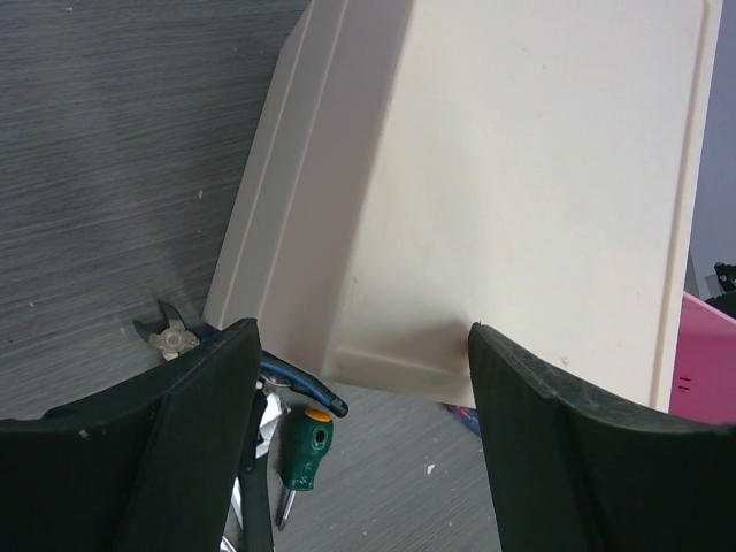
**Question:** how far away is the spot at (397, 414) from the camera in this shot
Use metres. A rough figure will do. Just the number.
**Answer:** 0.41

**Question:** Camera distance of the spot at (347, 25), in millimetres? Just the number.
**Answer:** 198

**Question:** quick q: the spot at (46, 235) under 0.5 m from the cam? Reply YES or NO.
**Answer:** YES

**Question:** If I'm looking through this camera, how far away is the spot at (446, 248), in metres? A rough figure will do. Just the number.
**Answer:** 0.15

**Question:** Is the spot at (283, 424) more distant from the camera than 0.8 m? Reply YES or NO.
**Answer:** NO

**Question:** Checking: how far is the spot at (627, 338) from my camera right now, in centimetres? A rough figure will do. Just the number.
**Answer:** 19

